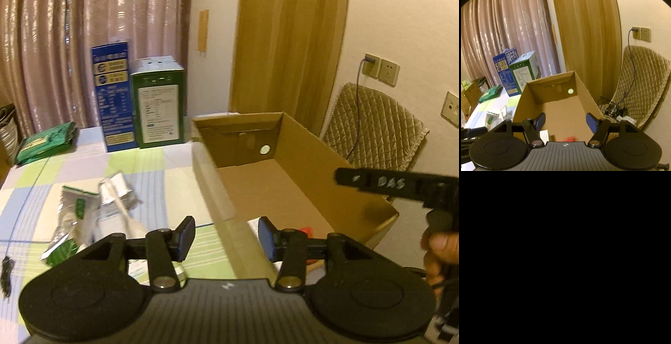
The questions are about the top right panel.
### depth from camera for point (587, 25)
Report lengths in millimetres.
Roughly 557 mm from the viewpoint.

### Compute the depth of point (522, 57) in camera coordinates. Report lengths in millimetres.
Looks like 556 mm.

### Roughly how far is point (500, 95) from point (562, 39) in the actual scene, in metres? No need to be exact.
Approximately 0.59 m.

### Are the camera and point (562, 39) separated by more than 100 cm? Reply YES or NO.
NO.

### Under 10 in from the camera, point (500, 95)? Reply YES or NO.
NO.

